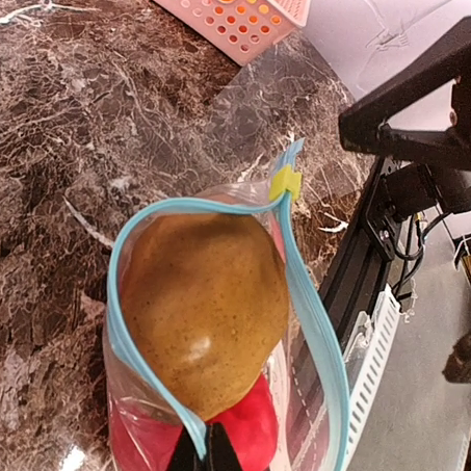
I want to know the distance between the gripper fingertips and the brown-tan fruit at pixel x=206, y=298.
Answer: The distance from the fingertips to the brown-tan fruit at pixel x=206, y=298 is 1.6 in.
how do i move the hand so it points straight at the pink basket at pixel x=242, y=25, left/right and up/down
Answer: The gripper is lined up with the pink basket at pixel x=242, y=25 once it moves 1.6 in right and 6.3 in up.
